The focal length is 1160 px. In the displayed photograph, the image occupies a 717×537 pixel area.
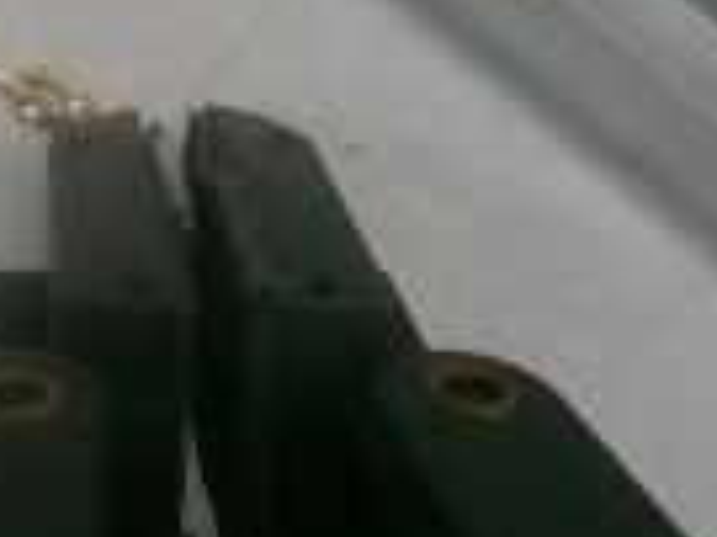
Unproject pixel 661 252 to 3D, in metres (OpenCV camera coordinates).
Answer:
(0.027, -0.002, 0.120)

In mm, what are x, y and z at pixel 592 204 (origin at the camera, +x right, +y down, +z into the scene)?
(21, -6, 119)

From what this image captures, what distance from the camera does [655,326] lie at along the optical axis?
4.69 inches

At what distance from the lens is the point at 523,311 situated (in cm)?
11.7

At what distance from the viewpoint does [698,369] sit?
12.0cm

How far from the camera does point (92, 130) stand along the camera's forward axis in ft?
0.34

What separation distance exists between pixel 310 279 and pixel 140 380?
0.49 inches

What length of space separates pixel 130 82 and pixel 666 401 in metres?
0.06

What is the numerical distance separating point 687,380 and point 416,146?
0.107 ft

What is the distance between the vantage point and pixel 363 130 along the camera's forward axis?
115 mm

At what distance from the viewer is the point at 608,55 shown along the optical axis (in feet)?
0.39

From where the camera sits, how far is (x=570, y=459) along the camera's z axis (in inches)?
2.64

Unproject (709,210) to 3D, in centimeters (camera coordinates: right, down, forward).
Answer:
(3.2, -0.6, 12.1)

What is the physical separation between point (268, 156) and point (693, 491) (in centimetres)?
5.4

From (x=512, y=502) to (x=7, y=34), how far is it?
0.233ft

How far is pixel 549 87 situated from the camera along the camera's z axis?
4.68 inches

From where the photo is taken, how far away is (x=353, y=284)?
74 mm
